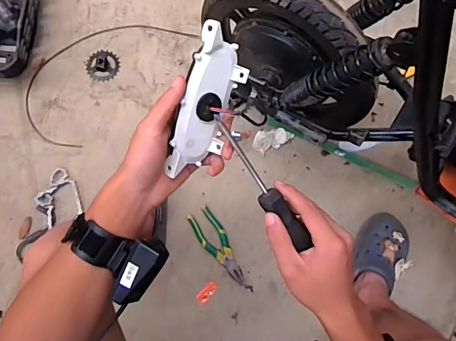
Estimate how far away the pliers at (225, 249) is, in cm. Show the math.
Opposite edges: (205, 205), (249, 290)
Real span across the view ≈ 22.0 cm
Span in the image = √((249 − 205)² + (290 − 205)²) = 96 px
Focal length ≈ 380 px
Depth = focal length × real span / span in the image = 380 × 22.0 / 96 = 87.1 cm
